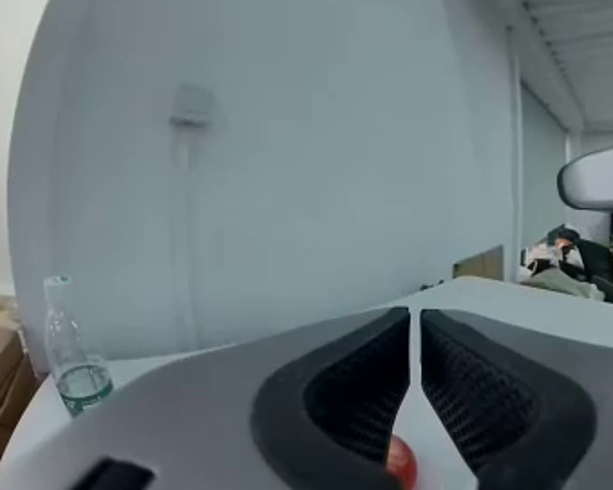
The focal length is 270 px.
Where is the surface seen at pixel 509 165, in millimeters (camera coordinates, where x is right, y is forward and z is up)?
(1315, 1403, 492)

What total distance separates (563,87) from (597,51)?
0.804m

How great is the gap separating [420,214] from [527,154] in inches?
80.89

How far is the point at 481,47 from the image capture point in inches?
41.10

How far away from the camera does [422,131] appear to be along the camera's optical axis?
3.028 ft

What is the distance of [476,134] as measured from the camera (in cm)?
113.5

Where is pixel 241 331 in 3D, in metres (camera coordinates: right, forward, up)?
(-0.168, 0.736, -0.218)

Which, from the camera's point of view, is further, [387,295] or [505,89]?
[505,89]

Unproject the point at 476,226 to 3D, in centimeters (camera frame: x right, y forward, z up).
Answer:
(88.1, 125.4, 6.4)

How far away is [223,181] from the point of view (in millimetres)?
645

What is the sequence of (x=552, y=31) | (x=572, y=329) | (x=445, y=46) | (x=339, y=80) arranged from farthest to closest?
1. (x=552, y=31)
2. (x=445, y=46)
3. (x=339, y=80)
4. (x=572, y=329)

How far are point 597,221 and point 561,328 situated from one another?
5.499m

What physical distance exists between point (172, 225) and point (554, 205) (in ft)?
14.137

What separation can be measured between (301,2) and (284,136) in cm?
39.0

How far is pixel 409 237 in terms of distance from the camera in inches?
38.69

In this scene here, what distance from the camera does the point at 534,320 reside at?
51.2 centimetres

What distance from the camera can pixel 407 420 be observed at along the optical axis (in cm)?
35.8

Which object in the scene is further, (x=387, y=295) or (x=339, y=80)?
(x=387, y=295)

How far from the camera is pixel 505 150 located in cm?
134.9

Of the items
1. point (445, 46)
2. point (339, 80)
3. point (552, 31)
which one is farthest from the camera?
point (552, 31)

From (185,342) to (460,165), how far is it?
122.5cm

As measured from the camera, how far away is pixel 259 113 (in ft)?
2.105

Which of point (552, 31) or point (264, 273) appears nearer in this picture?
point (264, 273)
